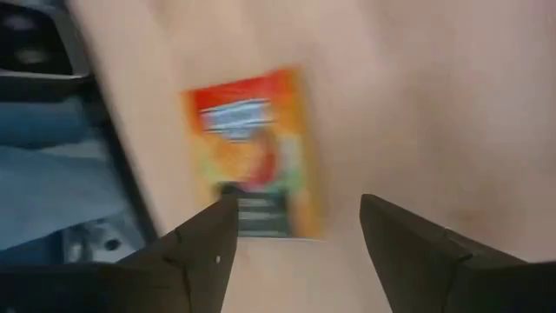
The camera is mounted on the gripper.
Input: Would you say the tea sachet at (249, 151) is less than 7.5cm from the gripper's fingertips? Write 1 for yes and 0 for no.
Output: 1
